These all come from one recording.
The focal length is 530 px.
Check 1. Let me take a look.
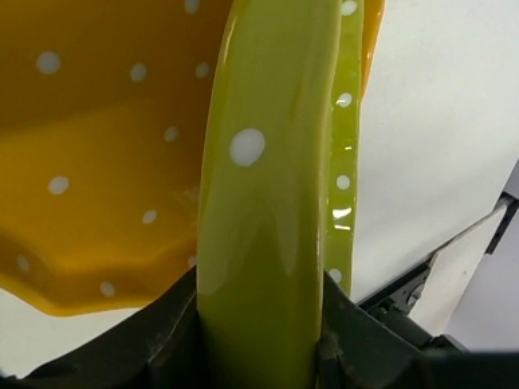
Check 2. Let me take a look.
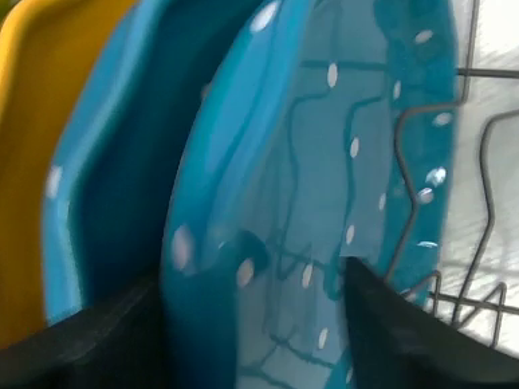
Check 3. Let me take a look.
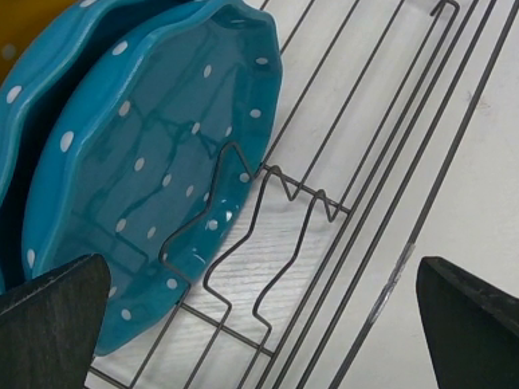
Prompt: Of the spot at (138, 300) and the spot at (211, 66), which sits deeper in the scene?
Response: spot at (138, 300)

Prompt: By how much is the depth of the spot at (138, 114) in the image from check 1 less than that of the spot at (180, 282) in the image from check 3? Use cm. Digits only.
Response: 14.3

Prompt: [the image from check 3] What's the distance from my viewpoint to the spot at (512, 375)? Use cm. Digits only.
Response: 8.8

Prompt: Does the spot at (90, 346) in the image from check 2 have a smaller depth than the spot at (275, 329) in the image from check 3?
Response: Yes

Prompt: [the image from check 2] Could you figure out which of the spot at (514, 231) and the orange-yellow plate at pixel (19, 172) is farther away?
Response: spot at (514, 231)

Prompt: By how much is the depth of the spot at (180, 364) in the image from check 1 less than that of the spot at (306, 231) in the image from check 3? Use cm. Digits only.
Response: 29.2

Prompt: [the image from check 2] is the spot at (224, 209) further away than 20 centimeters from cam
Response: No

